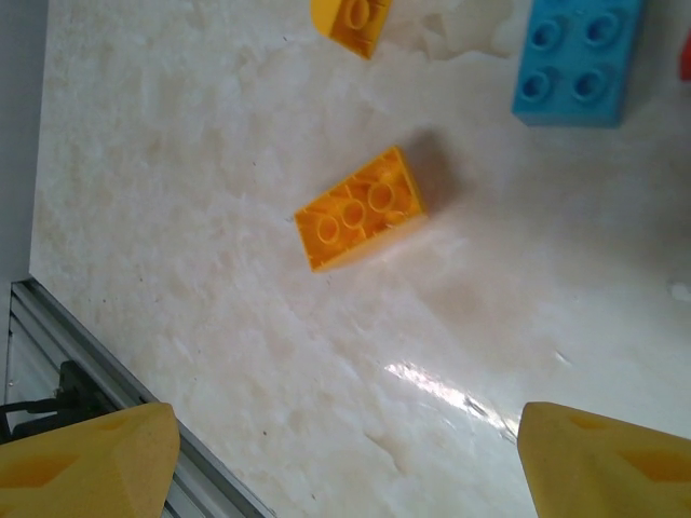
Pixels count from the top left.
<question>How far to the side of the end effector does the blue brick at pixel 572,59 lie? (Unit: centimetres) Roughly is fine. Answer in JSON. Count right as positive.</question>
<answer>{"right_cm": 7}</answer>
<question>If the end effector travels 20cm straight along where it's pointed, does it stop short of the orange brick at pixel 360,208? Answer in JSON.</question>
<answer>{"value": false}</answer>
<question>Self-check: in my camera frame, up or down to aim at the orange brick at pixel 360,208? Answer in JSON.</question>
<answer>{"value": "up"}</answer>
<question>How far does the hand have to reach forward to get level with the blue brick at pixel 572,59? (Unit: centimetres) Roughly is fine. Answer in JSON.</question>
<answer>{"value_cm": 8}</answer>
